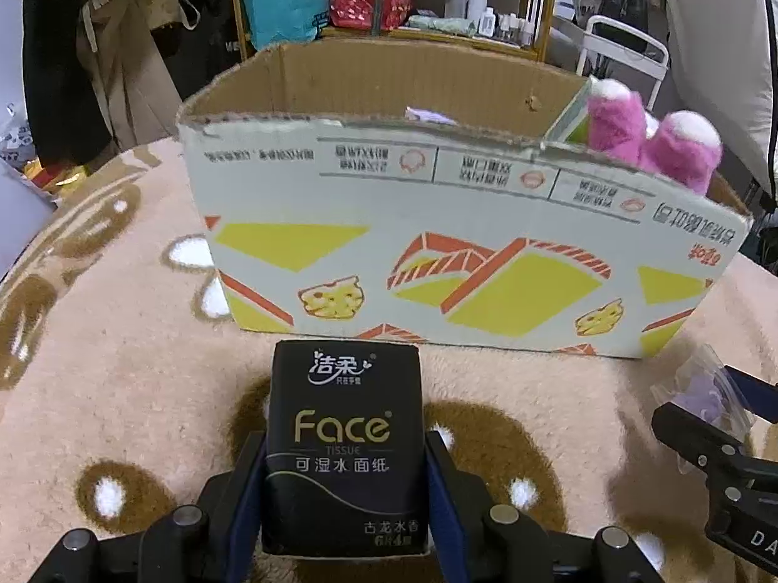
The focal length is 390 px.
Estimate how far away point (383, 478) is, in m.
0.10
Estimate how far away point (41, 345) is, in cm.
19.7
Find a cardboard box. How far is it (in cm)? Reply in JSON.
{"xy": [351, 220], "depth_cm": 12.7}
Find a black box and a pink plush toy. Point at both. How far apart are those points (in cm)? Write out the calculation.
Black box: pixel (344, 483), depth ≈ 9.9 cm
Pink plush toy: pixel (616, 127), depth ≈ 10.8 cm
Difference across the image ≈ 16.5 cm
Depth difference = 10.8 − 9.9 = 0.9 cm
Straight-line distance = √(difference across the image² + depth difference²) = √(16.5² + 0.9²) = 16.5 cm
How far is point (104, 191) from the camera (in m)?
0.31
